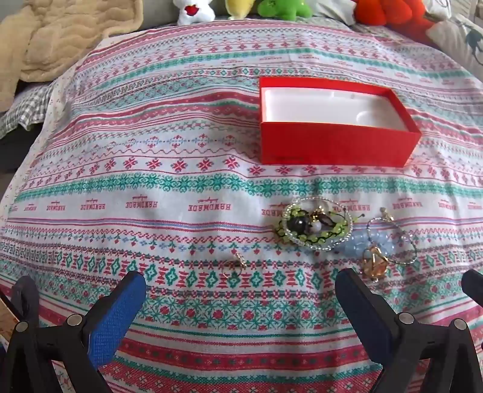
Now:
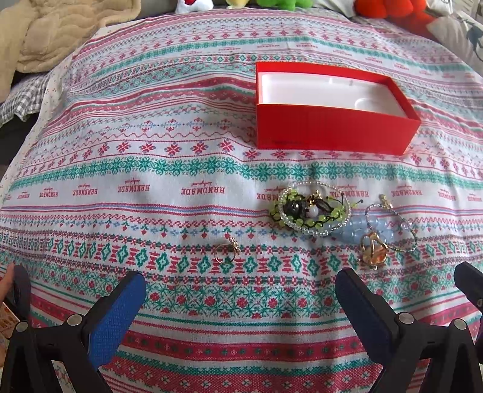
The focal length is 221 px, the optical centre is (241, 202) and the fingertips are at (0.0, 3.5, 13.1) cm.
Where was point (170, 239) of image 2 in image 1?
[178, 255]
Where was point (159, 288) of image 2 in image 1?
[169, 302]
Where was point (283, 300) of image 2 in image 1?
[288, 312]
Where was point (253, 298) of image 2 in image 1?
[259, 311]
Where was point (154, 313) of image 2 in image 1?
[164, 326]
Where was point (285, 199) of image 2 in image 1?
[289, 214]
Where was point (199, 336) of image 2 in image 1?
[208, 347]
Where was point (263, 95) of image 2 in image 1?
[267, 111]
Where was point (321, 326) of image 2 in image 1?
[324, 337]
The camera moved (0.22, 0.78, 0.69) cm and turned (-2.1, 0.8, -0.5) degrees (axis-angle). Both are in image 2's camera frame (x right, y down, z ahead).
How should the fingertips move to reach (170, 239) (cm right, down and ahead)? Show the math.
In image 1: (178, 255)
Lens distortion: small
With the camera's turn undone = (178, 255) rotated by (2.1, -0.8, 0.5) degrees = (175, 246)
Shift in y = 246 - 239 = 7 px, too small to triangulate
Depth by eye ≈ 18.4 cm
Right of the camera ≈ -6.2 cm
Down from the camera ≈ 3.2 cm
From the fingertips = (right, down, depth) - fingertips = (-6.2, 3.2, 18.4) - (0.0, 3.5, 13.1) = (-6.2, -0.3, 5.3) cm
Is that point where the fingertips would close? no
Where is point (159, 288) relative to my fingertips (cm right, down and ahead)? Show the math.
In image 1: (169, 302)
Lens distortion: too large to triangulate
Depth by eye ≈ 15.9 cm
Right of the camera ≈ -6.6 cm
Down from the camera ≈ 6.9 cm
From the fingertips = (right, down, depth) - fingertips = (-6.6, 6.9, 15.9) - (0.0, 3.5, 13.1) = (-6.6, 3.4, 2.8) cm
Is that point where the fingertips would close? no
